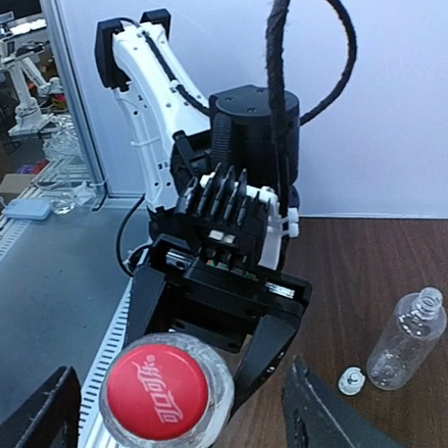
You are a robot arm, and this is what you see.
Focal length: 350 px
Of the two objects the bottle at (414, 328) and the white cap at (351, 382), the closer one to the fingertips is the bottle.
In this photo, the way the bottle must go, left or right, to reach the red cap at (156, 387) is left.
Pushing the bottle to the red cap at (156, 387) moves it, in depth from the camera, closer
